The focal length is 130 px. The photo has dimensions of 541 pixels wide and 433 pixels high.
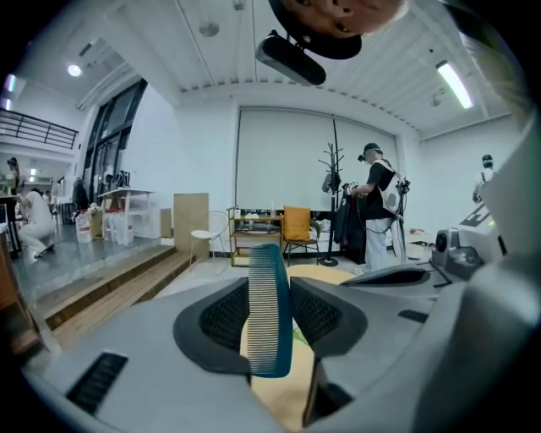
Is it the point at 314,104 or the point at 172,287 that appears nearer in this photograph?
the point at 172,287

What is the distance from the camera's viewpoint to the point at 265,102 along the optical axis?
1.74 m

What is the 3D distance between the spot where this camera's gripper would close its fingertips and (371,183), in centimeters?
126.3

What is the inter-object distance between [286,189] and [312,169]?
553 millimetres

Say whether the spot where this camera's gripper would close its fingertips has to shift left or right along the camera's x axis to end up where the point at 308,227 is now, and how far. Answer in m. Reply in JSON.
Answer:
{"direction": "right", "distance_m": 0.551}

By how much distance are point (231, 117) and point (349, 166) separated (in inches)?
85.54

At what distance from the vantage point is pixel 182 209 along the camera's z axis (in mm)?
1723

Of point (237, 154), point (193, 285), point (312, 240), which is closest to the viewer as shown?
point (193, 285)

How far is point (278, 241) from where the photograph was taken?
1.89 m

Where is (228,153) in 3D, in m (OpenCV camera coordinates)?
(-0.590, -0.931, 1.722)

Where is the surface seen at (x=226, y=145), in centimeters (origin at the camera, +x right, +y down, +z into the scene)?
(-62.2, -105.4, 170.8)

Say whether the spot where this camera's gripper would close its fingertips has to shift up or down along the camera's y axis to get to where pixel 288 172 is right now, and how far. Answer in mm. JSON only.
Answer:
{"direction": "up", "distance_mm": 750}

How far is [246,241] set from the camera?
6.128 ft

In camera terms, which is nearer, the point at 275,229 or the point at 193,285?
the point at 193,285

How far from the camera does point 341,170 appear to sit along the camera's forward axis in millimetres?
1993

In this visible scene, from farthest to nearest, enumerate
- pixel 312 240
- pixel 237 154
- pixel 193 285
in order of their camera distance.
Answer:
pixel 237 154 → pixel 312 240 → pixel 193 285

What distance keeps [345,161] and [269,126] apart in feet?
4.81

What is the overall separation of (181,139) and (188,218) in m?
1.31

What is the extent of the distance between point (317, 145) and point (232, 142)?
138.2 cm

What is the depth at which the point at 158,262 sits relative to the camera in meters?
1.24

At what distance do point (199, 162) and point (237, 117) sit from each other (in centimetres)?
96.1

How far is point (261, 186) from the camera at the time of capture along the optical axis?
196.5cm

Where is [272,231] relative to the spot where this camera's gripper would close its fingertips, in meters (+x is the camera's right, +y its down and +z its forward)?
(0.048, 0.164, 1.754)

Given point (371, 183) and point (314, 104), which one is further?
point (314, 104)

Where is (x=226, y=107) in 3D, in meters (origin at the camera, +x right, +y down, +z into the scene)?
(-0.674, -1.760, 1.636)

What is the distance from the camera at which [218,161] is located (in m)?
1.73

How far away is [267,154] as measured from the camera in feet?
6.29
